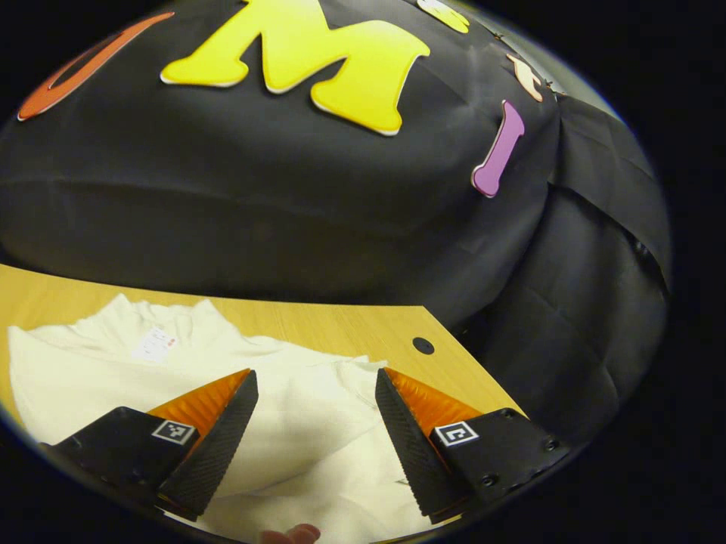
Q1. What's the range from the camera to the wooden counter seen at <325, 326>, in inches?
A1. 14.5 inches.

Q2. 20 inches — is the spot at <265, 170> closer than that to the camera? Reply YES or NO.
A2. YES.

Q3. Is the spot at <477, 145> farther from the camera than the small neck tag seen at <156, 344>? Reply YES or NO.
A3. YES.

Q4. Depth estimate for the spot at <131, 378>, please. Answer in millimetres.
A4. 119 millimetres.

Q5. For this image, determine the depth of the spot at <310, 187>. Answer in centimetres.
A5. 30.6 centimetres.

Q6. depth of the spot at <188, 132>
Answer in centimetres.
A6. 18.0 centimetres.

